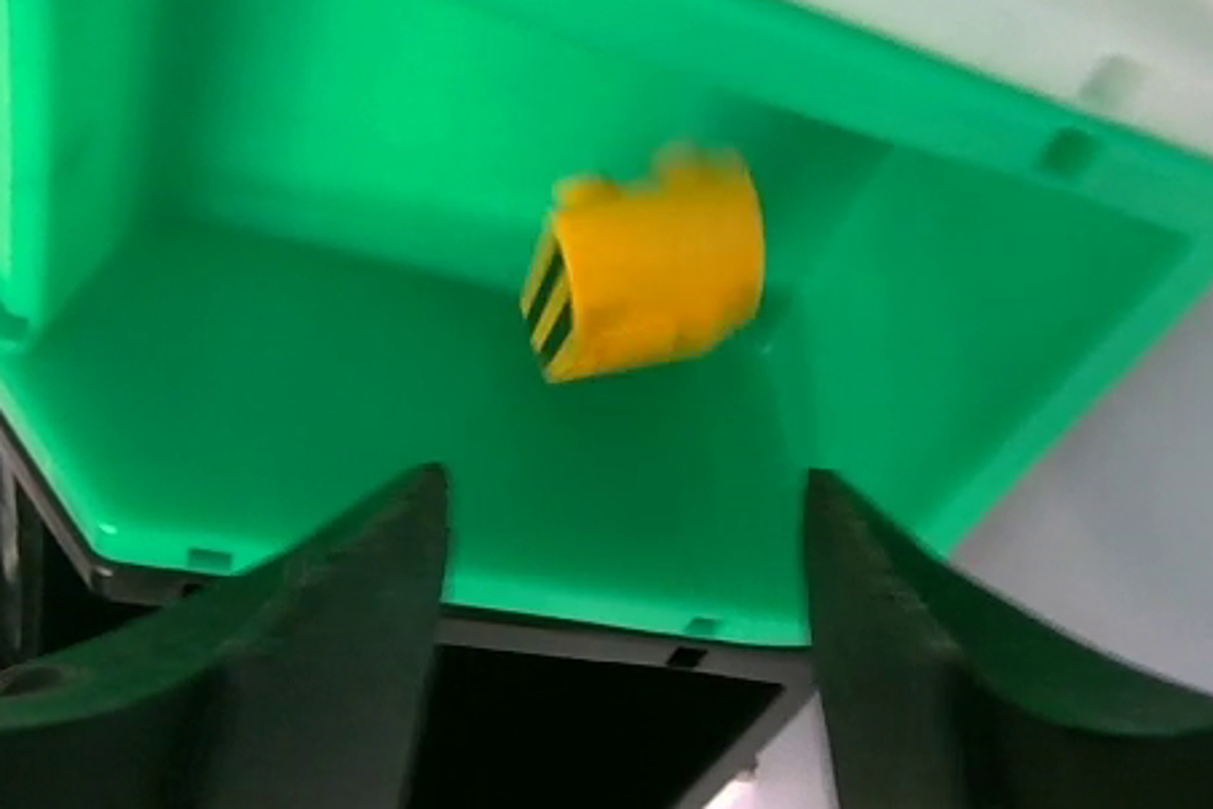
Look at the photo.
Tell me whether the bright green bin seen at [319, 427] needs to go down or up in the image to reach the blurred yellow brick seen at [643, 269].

Up.

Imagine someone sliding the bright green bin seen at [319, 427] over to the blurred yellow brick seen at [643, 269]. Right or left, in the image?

Right.

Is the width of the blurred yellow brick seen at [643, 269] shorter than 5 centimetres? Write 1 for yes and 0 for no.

1

